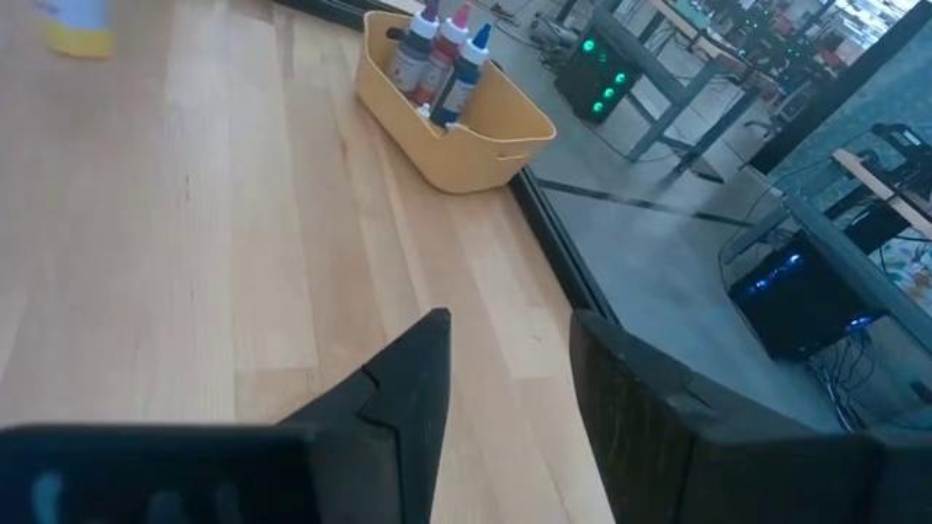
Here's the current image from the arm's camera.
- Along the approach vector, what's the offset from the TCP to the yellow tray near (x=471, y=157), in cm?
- 34.5 cm
